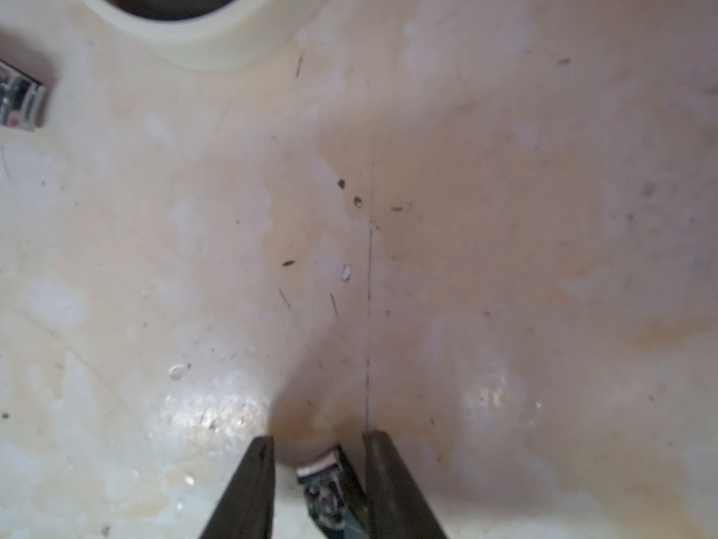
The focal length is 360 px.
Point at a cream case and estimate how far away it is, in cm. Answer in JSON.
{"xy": [187, 37], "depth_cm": 7.0}
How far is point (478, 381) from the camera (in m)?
0.093
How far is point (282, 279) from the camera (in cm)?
9.4
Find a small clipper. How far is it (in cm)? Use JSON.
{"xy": [327, 494], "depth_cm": 9.7}
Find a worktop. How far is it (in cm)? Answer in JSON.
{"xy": [579, 223], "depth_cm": 8.5}
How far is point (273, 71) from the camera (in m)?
0.087
